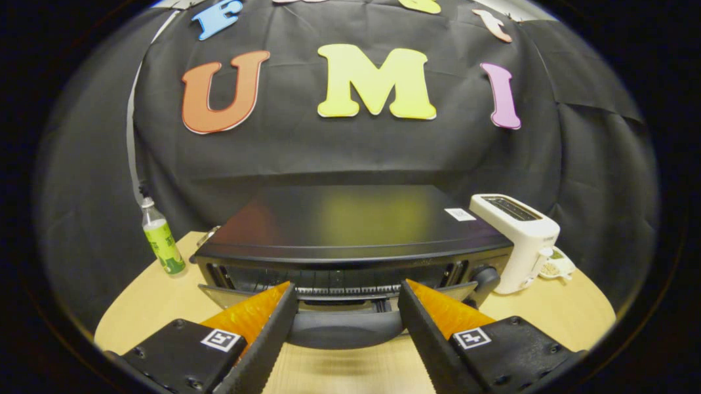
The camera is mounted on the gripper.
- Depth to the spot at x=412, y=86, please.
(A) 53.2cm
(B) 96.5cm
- A
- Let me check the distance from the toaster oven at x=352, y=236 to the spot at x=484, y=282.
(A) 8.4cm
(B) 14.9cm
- B
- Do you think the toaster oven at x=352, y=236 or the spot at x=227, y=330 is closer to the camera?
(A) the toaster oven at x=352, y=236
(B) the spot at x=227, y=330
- B
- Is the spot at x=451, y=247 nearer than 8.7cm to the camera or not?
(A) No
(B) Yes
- A
